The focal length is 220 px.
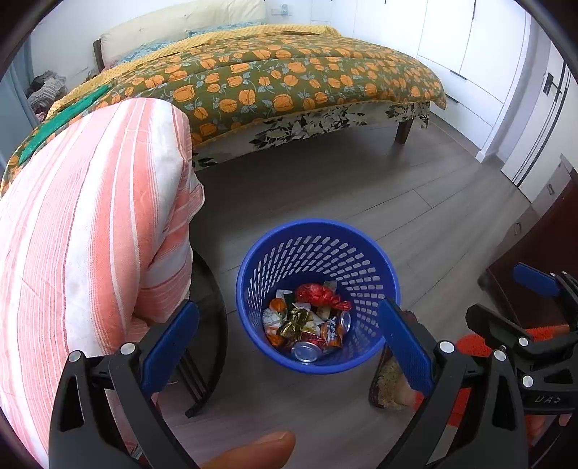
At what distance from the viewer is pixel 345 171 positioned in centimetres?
84.0

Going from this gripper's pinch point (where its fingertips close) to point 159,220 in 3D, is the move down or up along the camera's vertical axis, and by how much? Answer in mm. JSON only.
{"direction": "up", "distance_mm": 50}

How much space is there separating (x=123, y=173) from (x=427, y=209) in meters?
0.930

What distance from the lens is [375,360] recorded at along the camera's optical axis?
48.9 cm

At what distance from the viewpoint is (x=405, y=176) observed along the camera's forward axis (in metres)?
0.853

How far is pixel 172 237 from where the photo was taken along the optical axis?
0.211m

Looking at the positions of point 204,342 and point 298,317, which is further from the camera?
point 204,342

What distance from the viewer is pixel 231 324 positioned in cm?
53.8

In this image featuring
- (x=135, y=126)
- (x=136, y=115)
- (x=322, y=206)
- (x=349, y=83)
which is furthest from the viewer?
(x=322, y=206)

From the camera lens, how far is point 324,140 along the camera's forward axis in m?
0.963

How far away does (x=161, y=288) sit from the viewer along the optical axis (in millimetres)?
203

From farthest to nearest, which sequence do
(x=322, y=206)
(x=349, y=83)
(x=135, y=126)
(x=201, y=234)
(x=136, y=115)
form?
(x=322, y=206)
(x=201, y=234)
(x=349, y=83)
(x=136, y=115)
(x=135, y=126)

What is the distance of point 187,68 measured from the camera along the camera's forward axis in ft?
1.232

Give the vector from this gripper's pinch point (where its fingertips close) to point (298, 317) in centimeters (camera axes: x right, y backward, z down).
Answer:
(2.1, -31.0, 12.1)

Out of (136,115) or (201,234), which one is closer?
(136,115)

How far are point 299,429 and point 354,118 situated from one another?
99.3 centimetres

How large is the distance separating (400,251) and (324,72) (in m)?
0.586

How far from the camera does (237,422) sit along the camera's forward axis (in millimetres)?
401

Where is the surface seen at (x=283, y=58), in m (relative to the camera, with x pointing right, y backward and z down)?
(-0.015, -0.449, -0.502)

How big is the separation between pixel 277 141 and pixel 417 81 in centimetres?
62.8

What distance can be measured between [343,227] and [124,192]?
0.329 meters

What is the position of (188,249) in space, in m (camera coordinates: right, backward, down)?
(-0.125, -0.259, 0.008)

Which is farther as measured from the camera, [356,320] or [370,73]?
[370,73]

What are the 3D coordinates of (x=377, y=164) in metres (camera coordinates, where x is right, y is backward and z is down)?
(0.393, -0.883, -0.344)

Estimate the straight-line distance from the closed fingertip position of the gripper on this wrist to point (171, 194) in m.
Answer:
0.111

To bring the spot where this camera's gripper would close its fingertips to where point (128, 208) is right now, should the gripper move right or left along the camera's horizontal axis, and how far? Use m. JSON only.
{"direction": "left", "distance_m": 0.105}

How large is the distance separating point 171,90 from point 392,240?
763 mm
